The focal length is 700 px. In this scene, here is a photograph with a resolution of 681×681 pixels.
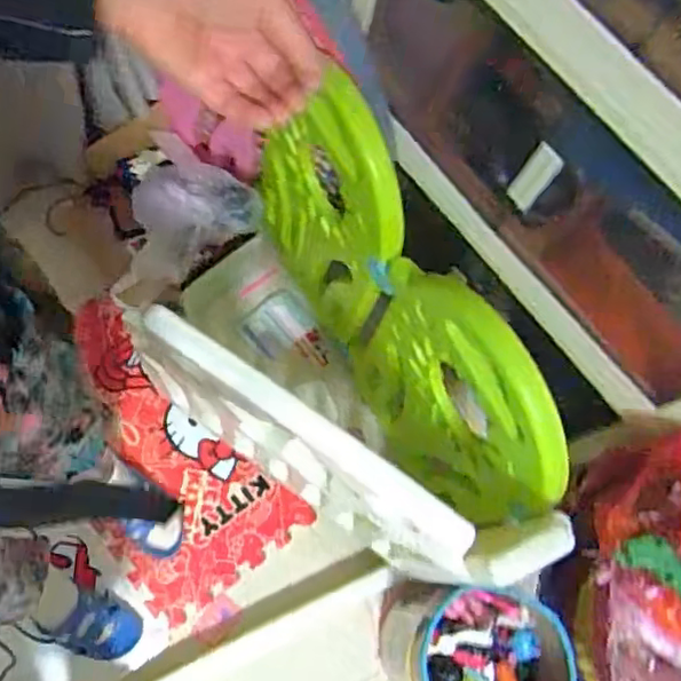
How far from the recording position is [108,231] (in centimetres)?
127.1

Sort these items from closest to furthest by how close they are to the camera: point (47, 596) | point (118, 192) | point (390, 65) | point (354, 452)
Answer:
1. point (354, 452)
2. point (390, 65)
3. point (47, 596)
4. point (118, 192)

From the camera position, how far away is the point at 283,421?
2.558ft

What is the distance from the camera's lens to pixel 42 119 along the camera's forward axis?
47.27 inches

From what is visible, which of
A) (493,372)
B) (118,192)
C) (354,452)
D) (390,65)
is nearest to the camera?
(354,452)

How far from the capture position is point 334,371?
1.373m

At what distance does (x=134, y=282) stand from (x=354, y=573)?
66.3 centimetres

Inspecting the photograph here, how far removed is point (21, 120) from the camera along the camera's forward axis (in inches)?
47.12

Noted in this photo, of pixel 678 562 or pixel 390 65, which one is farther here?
pixel 390 65

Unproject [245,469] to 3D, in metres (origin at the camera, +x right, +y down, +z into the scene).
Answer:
(-0.181, 0.244, 1.291)

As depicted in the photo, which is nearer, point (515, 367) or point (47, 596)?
point (515, 367)

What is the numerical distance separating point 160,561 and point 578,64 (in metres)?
0.987

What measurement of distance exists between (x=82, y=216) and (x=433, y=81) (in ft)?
2.222

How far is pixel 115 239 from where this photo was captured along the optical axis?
1.274 meters

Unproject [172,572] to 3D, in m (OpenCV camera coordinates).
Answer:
(-0.305, 0.421, 1.217)

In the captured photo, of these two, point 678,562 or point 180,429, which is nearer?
point 678,562

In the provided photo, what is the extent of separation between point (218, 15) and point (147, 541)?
102.4 cm

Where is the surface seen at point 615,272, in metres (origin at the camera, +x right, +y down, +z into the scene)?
(0.331, -0.081, 0.931)

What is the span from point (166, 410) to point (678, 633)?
85.9 centimetres

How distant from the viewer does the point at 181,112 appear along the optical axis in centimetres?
132.4

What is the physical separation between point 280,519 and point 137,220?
0.608 m

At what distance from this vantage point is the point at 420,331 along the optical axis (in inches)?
37.90

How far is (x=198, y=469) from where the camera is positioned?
1.278m
